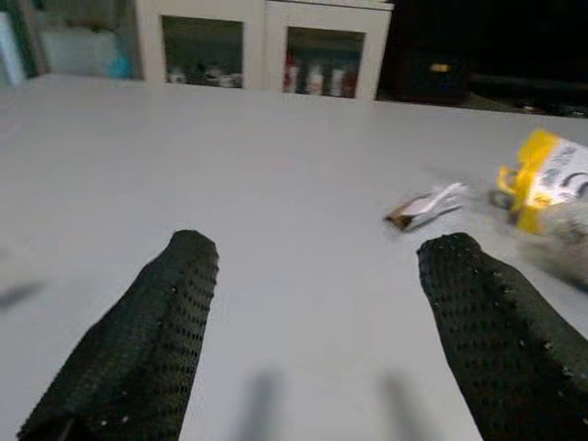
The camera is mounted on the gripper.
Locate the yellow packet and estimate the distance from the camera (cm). (547, 179), 36.7 centimeters
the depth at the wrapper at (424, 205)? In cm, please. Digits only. 33.6
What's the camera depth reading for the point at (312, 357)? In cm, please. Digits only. 20.3
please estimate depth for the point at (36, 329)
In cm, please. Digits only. 20.3
